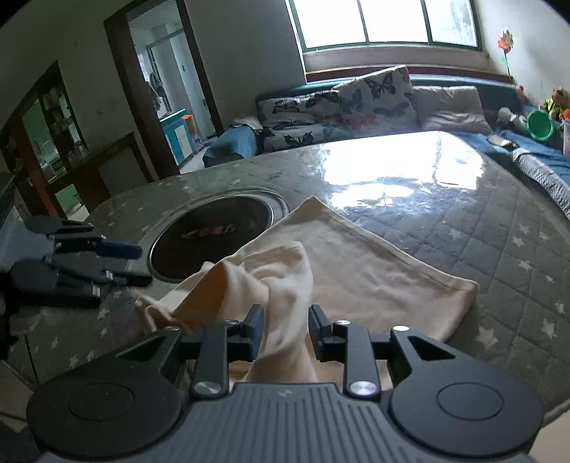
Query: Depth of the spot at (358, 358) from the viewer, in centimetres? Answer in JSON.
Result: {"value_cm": 7.0}
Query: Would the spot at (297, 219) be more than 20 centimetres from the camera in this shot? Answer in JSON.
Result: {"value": true}
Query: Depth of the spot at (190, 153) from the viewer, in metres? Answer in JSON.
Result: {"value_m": 3.417}
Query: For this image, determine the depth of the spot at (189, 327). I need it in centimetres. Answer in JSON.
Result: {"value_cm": 22.2}
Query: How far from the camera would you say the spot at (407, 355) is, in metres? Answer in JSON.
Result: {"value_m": 0.068}
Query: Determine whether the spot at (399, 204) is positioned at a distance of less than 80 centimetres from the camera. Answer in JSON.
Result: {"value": true}
